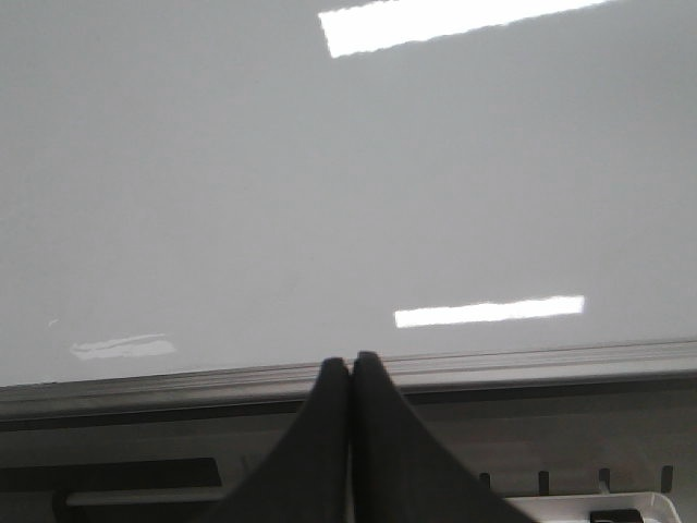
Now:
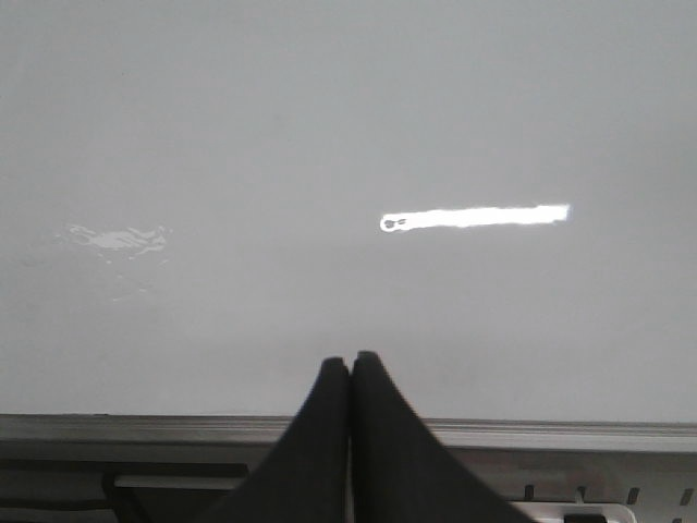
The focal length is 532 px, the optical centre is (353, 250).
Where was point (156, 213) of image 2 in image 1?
[123, 161]
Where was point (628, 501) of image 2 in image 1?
[663, 488]
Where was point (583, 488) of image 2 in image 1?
[606, 472]
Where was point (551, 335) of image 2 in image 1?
[540, 250]
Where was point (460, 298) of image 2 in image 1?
[438, 219]
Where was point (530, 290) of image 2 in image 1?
[513, 204]
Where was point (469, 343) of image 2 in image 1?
[453, 268]
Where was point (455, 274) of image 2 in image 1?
[432, 195]
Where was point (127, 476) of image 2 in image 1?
[83, 493]
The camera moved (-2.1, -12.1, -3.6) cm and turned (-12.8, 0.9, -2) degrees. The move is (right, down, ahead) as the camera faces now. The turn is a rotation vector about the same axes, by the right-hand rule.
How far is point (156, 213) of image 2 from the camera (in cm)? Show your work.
Same point in image 1: (123, 161)
Lens distortion: small
Without the rotation = (123, 161) rotated by (12.8, -0.9, 2) degrees = (103, 22)
Shift in y = 22 - 213 = -191 px
Pixels from centre = 22 - 250 = -228 px
Depth = (focal length * move down - pixels from centre * move ahead) / shift = (532 * (-12.1) - (-228) * (-3.6)) / (-191) = (-6437.2 - 820.8) / (-191) = -7258 / (-191) = 38.0 cm
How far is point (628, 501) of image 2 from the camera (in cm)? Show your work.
Same point in image 1: (663, 488)
Lens distortion: small
Without the rotation = (663, 488) rotated by (12.8, -0.9, 2) degrees = (625, 364)
Shift in y = 364 - 501 = -137 px
Pixels from centre = 364 - 250 = 114 px
Depth = (focal length * move down - pixels from centre * move ahead) / shift = (532 * (-12.1) - 114 * (-3.6)) / (-137) = (-6437.2 - (-410.4)) / (-137) = -6026.8 / (-137) = 44.0 cm
